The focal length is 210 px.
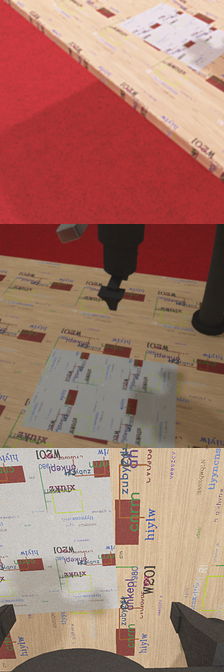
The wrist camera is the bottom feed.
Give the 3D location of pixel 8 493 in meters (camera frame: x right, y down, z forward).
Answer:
(-0.138, -0.087, 0.287)

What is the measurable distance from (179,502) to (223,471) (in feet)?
0.217

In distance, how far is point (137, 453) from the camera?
26.9 cm

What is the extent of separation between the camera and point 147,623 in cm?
37.1

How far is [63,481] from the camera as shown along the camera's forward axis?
28.1cm

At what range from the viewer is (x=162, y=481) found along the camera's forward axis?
0.282 metres

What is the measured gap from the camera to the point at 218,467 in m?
0.276

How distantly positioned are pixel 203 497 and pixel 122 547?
13.2cm

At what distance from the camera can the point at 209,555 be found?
1.060 ft

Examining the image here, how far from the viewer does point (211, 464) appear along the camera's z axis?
274 mm

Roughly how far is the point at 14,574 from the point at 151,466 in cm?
25.2

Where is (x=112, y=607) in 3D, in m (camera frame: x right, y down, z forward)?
(0.001, 0.080, 0.358)

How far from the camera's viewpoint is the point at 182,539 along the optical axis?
31.3cm

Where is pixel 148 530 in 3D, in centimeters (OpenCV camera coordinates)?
(5.3, -4.2, 30.8)

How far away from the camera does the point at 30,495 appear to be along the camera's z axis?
0.943 feet

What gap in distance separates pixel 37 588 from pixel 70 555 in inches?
3.20
